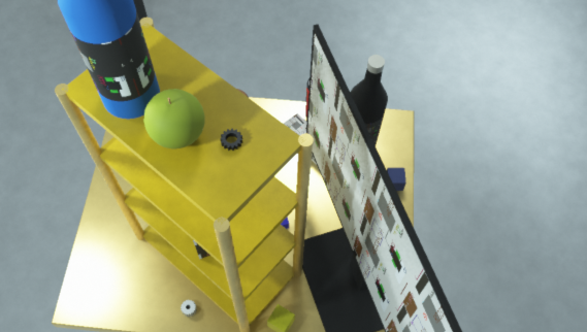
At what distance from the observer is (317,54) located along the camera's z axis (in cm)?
97.5

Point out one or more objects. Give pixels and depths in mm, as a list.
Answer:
- gear (229,134): 774 mm
- monitor (376,251): 970 mm
- block (397,177): 1306 mm

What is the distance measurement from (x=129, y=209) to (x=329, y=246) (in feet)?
1.34

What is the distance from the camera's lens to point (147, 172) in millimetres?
944

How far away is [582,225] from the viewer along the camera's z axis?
7.228 feet

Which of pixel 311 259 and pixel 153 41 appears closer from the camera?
pixel 153 41

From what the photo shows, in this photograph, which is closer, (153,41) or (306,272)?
(153,41)

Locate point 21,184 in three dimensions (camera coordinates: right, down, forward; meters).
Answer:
(-1.011, 0.067, 2.243)

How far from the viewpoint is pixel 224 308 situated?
1189 millimetres

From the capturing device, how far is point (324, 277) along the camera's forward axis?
122.6cm

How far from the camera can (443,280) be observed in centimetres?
209.7

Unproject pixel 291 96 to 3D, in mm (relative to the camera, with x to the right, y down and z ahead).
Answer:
(-9, -277, 2447)

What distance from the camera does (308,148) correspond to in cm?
78.2

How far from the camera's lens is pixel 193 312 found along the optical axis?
3.890 ft

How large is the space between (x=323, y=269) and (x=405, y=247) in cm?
43.6

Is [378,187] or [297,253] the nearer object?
[378,187]

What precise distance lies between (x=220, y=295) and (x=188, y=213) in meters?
0.34

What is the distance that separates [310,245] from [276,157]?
1.723 ft
